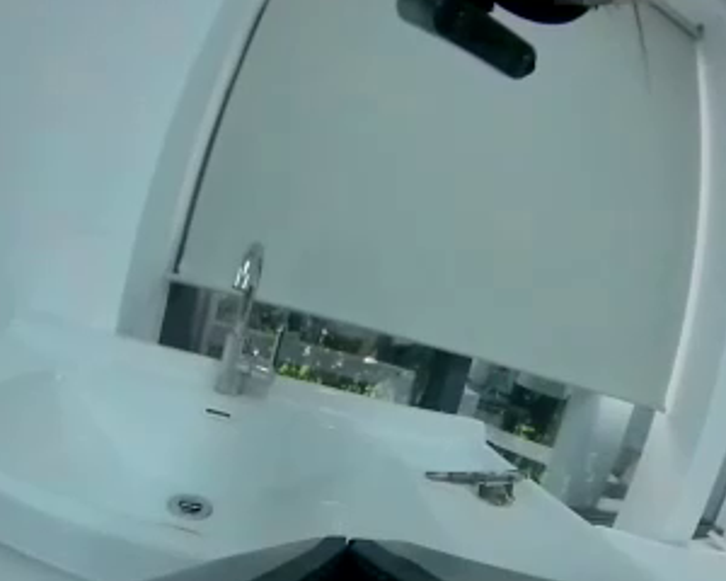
the white sink at column 47, row 415 depth estimate (m) = 0.418
the surface at column 110, row 514-to-tap at column 248, row 306 depth gap (m) = 0.414
the surface at column 71, row 543 distance from lens (m) = 0.162
